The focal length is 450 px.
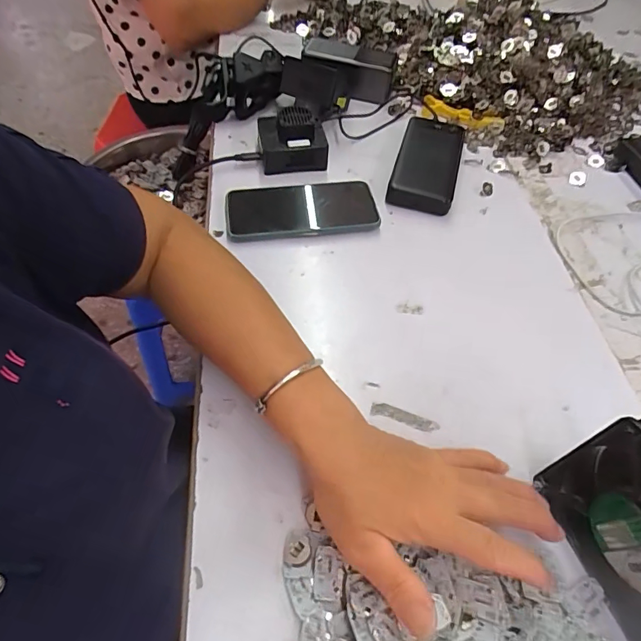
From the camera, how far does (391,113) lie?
2.042 feet

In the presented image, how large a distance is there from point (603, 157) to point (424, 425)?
1.557ft

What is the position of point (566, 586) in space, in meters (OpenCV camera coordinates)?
(0.162, 0.175, 0.293)

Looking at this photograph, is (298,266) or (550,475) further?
(298,266)

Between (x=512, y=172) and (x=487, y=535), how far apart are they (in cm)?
45.3

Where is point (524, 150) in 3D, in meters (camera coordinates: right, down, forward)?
(0.269, -0.224, 0.586)

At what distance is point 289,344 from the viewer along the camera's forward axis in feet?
1.051

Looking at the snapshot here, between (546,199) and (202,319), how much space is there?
0.441 meters

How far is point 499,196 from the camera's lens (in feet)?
1.749

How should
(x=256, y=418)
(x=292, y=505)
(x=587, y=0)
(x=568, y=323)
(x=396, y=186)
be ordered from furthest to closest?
1. (x=587, y=0)
2. (x=396, y=186)
3. (x=568, y=323)
4. (x=256, y=418)
5. (x=292, y=505)

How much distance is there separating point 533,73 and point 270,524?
668 mm

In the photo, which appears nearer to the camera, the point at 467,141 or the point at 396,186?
the point at 396,186

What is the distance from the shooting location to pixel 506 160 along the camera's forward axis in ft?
1.877

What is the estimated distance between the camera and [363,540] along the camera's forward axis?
0.256 metres

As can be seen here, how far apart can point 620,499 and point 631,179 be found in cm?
46.9

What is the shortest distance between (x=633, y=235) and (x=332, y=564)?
0.478 meters

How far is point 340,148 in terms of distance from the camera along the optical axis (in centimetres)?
57.6

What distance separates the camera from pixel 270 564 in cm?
29.3

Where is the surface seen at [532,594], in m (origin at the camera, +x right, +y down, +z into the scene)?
(0.136, 0.175, 0.285)

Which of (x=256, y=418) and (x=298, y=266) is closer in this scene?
(x=256, y=418)

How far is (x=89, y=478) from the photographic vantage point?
22.3cm

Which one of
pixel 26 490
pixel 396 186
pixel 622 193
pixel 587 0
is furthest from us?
pixel 587 0

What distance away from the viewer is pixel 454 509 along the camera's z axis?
0.270m
